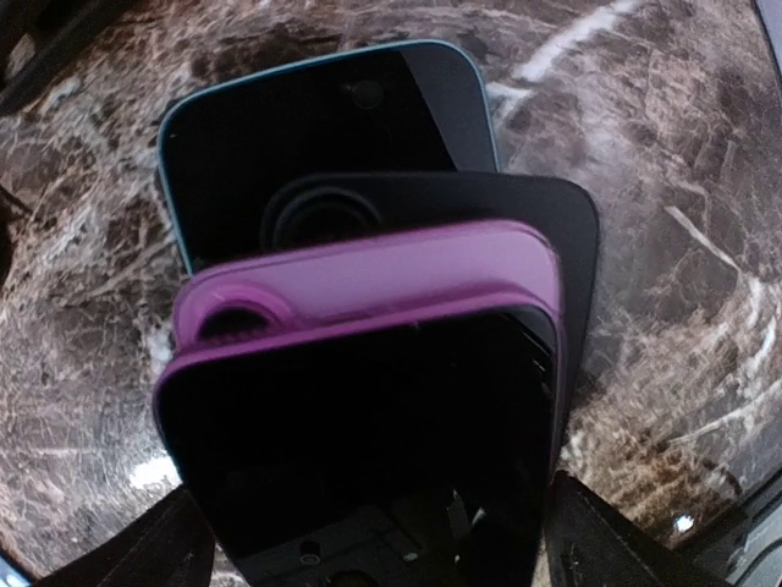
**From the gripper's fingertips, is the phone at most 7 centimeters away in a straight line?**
yes

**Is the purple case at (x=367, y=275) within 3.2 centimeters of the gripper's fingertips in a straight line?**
no

